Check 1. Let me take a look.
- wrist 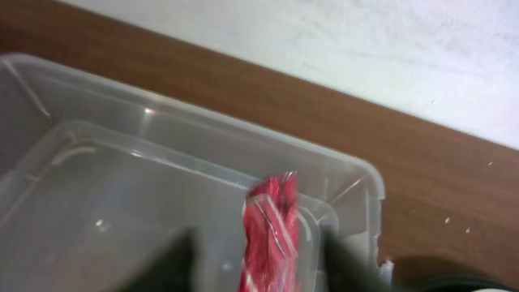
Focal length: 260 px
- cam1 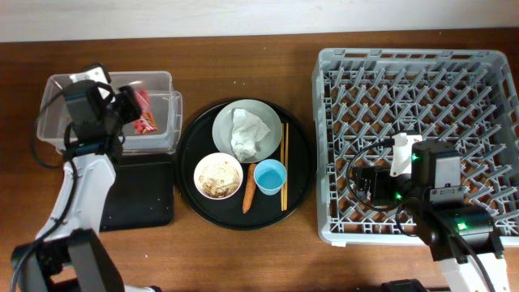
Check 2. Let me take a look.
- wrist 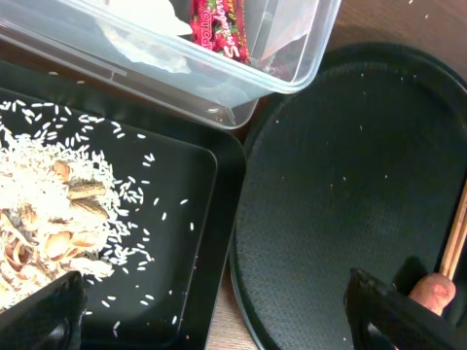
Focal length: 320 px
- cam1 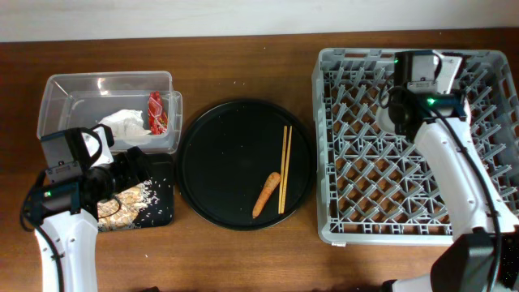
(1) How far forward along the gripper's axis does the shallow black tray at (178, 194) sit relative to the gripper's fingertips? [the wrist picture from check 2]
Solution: 0.152 m
